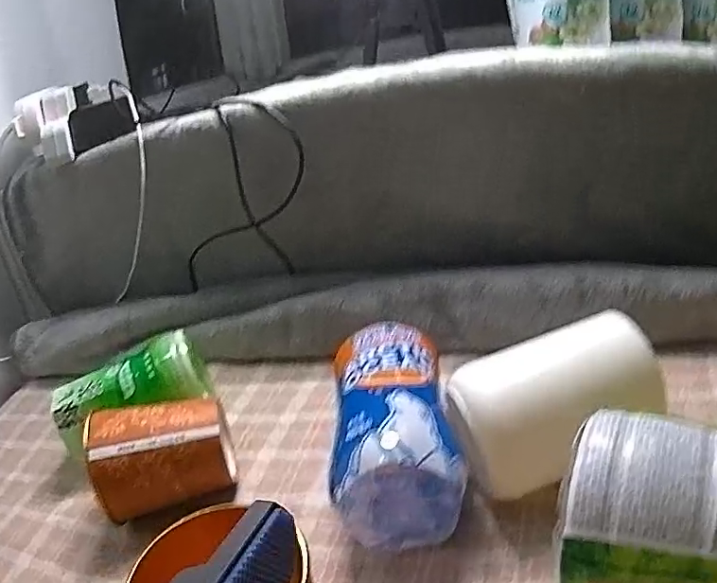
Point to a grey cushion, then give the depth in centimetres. [461, 181], 40.1 cm
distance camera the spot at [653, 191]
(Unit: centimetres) 35.9
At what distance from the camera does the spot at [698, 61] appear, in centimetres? 31.4
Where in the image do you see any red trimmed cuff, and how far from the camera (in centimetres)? No red trimmed cuff in this image.
